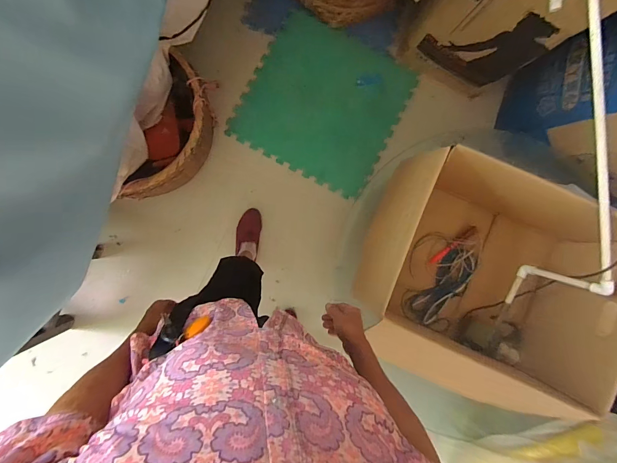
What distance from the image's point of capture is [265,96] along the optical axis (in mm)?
1236

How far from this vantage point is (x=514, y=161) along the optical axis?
134.2 centimetres

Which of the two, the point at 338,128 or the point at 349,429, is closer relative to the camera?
the point at 349,429

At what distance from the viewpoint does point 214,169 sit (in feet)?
4.033

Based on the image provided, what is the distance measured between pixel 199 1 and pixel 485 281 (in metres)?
1.220

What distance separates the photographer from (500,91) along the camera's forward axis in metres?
1.283

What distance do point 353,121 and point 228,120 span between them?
1.584 feet

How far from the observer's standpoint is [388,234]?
81.8 cm

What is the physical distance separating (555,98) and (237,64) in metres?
1.103

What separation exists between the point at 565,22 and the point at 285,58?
84.1 centimetres

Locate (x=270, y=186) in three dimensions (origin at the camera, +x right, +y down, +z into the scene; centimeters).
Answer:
(-14.8, -17.4, 126.4)

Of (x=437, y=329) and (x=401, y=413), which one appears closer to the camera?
(x=401, y=413)

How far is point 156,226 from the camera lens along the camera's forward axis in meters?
1.226

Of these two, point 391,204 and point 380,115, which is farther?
point 380,115

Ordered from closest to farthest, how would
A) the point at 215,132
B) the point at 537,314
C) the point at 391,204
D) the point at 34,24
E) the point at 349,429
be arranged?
the point at 349,429
the point at 34,24
the point at 391,204
the point at 537,314
the point at 215,132

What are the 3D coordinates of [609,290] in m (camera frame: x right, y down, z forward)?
(0.663, 0.129, 0.781)

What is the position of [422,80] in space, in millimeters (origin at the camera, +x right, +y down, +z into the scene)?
(418, -560, 1239)

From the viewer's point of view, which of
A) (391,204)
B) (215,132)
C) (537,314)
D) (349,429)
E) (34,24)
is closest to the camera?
(349,429)

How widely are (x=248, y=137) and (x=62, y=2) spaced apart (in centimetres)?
78.3

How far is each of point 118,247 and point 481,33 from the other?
4.538 feet

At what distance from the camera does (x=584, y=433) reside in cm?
86.4

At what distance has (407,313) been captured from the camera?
3.264ft

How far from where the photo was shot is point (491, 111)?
51.97 inches
